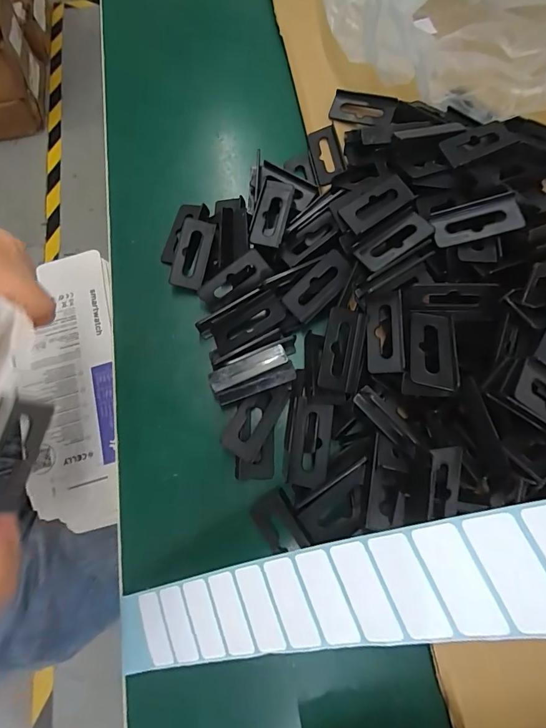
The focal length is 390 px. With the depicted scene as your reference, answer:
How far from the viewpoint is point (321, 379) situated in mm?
233

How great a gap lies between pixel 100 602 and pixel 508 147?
48.7cm

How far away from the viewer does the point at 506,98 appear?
0.846ft

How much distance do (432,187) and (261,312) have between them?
136 mm

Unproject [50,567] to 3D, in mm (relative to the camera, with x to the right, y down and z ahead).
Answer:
(-196, 168, 386)

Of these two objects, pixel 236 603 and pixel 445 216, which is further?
pixel 445 216

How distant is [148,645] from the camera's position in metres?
0.221

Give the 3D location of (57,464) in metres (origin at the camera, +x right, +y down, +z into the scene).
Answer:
(-0.191, 0.079, 0.367)

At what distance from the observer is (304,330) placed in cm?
25.2

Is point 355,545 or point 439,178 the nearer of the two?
point 355,545

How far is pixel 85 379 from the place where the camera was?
37.5 centimetres

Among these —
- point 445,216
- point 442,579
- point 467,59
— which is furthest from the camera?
point 467,59

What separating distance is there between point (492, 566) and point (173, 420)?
0.591ft

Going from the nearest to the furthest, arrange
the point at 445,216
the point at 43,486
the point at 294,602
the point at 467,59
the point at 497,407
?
the point at 294,602 < the point at 497,407 < the point at 445,216 < the point at 467,59 < the point at 43,486

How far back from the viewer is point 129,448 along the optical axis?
249 millimetres

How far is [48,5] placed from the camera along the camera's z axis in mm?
1188

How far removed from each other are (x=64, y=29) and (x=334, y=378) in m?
1.876

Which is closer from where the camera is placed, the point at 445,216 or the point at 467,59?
the point at 445,216

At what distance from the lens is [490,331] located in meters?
0.225

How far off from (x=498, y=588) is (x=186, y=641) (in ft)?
0.472

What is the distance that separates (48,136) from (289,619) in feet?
4.834

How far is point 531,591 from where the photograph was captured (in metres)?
0.124

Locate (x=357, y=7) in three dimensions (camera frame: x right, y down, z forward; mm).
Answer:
(62, -263, 242)
